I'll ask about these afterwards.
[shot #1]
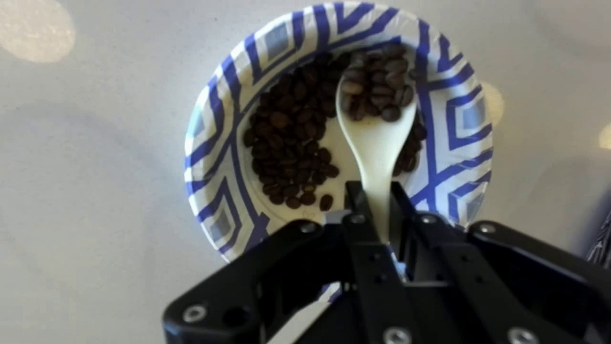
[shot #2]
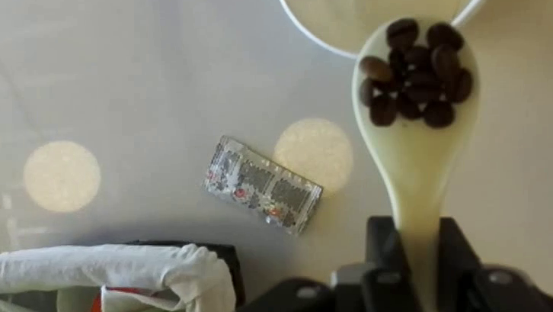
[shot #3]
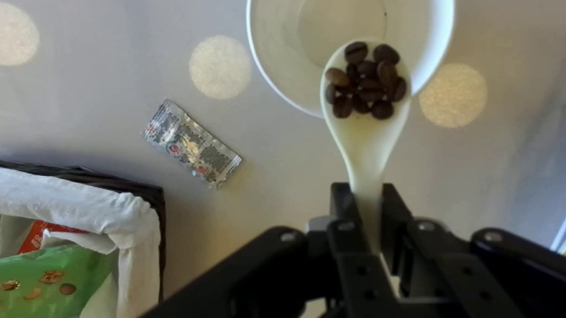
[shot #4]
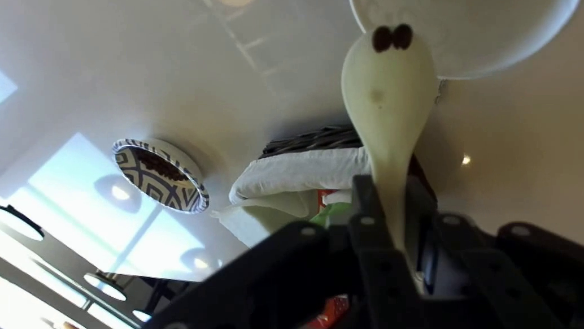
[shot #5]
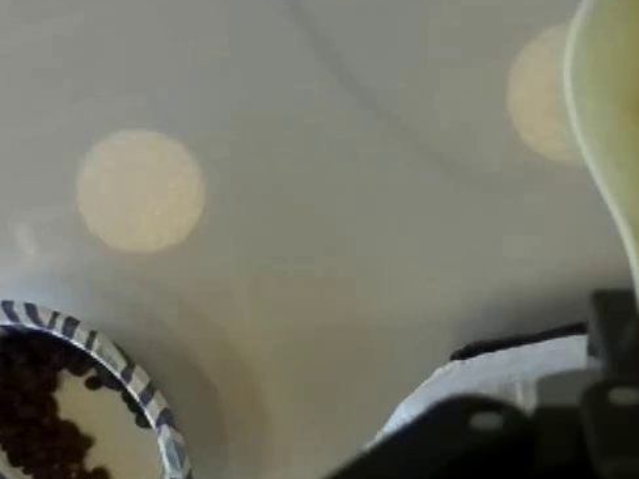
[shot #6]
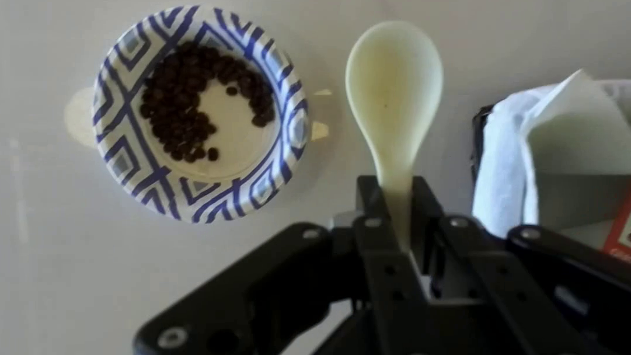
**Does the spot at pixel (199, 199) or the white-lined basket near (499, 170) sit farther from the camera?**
the spot at pixel (199, 199)

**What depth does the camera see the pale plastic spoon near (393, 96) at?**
15.9 cm

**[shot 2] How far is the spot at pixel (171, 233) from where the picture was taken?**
38.3 cm

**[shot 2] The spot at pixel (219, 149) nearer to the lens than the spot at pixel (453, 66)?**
no

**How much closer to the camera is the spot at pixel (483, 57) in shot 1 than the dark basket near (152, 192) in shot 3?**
11.5 cm

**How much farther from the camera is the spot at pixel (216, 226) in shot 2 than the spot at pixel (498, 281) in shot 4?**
28.2 cm

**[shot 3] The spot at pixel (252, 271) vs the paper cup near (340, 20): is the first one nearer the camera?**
yes

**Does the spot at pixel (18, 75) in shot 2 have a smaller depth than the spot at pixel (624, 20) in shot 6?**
no

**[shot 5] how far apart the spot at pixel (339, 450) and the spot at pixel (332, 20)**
19.5 cm

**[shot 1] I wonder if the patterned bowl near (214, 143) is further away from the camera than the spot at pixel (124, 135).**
no

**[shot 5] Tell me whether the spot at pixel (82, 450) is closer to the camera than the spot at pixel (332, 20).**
no

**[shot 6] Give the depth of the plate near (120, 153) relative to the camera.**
30.1 cm

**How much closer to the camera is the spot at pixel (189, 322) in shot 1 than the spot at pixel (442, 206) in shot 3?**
23.1 cm

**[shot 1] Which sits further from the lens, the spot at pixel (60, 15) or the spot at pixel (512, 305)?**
the spot at pixel (60, 15)

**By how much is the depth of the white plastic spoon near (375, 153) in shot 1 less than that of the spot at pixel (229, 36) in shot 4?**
21.7 cm

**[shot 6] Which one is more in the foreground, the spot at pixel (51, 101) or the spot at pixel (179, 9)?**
the spot at pixel (179, 9)

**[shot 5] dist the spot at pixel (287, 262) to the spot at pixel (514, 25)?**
14.4 cm

